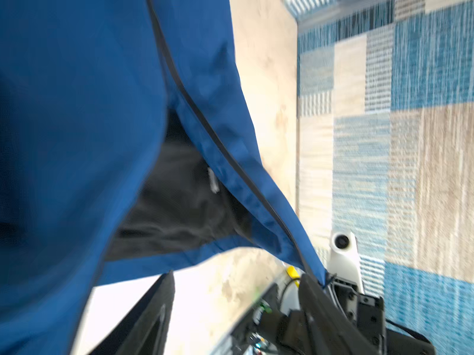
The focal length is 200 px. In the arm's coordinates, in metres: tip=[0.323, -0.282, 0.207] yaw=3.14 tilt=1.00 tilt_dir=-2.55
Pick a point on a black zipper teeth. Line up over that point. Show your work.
Black zipper teeth: at (206, 123)
Spot straight below the gripper: (87, 226)
Gap right in the picture ≈ 0.090 m
Gap up in the picture ≈ 0.107 m
Picture right, in the arm's axes = (cos(yaw), sin(yaw)) = (cos(3.14), sin(3.14)) = (-1.000, 0.002)
Picture up, in the arm's axes = (-sin(yaw), cos(yaw)) = (-0.002, -1.000)
Move = gap right × picture right + gap up × picture up = 0.090 × (-1.000, 0.002) + 0.107 × (-0.002, -1.000) = (-0.090, -0.107) m
Goal = tip + move = (0.323, -0.282) + (-0.090, -0.107) = (0.233, -0.389) m
Distance to move = √((-0.090)² + (-0.107)²) = 0.140 m
Lined up before moving (within 0.02 m)? 0.140 ≥ 0.02, so no
